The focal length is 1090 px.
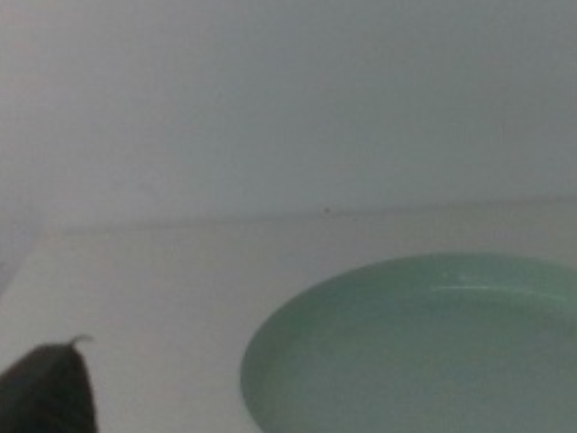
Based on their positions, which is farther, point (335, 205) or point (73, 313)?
point (335, 205)

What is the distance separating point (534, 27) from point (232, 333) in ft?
0.786

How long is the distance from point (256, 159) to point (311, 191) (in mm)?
38

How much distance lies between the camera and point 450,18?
0.600m

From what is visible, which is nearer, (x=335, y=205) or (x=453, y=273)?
(x=453, y=273)

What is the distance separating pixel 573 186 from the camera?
25.27 inches

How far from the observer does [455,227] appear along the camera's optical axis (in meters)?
0.622

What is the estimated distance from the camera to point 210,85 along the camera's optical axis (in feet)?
2.058

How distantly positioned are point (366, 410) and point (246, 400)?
51 millimetres

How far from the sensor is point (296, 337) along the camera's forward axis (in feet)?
1.697

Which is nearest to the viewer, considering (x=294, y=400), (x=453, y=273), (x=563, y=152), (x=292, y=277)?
(x=294, y=400)

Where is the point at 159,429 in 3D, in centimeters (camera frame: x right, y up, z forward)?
(-5.3, -8.9, 47.4)

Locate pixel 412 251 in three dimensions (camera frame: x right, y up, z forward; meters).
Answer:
(0.068, -0.019, 0.599)

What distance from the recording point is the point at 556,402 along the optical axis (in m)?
0.452

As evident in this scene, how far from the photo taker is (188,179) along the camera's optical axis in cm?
65.6

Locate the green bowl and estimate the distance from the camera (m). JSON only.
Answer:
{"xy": [462, 383], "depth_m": 0.473}

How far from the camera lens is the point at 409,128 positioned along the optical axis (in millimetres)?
631

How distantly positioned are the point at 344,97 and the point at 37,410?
53.1 cm
